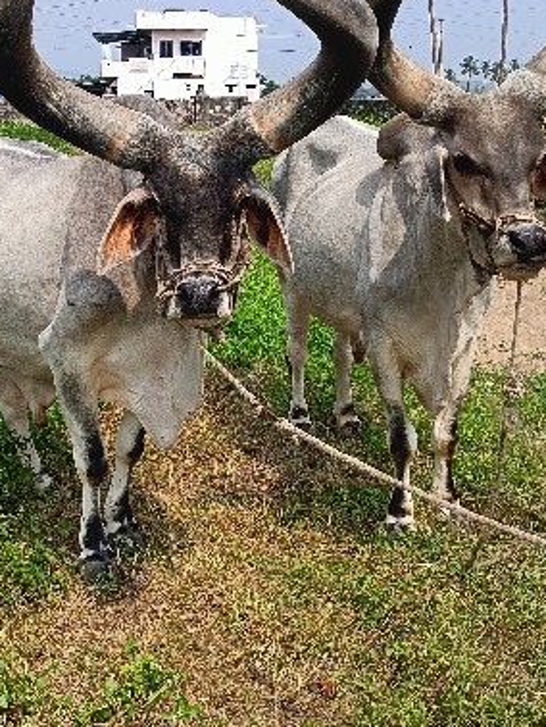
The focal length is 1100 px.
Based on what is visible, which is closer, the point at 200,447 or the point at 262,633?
the point at 262,633

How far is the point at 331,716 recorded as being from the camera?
4385 millimetres

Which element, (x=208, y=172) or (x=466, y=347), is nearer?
(x=208, y=172)

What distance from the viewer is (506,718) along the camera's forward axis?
4.26 meters

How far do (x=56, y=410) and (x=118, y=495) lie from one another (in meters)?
2.13

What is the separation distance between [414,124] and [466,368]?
1343mm

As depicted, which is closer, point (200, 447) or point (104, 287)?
point (104, 287)

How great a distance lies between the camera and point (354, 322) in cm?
676

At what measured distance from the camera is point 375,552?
19.0ft

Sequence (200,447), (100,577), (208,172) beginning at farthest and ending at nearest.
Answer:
(200,447) → (100,577) → (208,172)

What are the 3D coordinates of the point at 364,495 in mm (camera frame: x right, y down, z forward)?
(545, 784, 6633)

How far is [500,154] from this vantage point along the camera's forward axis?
4.87 meters

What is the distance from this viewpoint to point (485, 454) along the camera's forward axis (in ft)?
23.3

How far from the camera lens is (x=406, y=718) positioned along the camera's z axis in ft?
14.0

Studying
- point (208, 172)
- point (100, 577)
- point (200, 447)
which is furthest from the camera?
point (200, 447)

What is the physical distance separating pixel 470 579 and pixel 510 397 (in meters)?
0.93

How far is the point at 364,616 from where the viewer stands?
5.11 meters

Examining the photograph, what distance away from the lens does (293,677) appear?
4.62 meters

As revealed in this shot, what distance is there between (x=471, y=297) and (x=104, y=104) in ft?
6.88

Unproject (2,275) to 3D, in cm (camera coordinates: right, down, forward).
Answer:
(-140, -45, 564)

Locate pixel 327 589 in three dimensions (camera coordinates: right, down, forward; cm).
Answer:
(26, 109, 536)

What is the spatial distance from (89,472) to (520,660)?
2.20 meters

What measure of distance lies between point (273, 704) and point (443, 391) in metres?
2.12
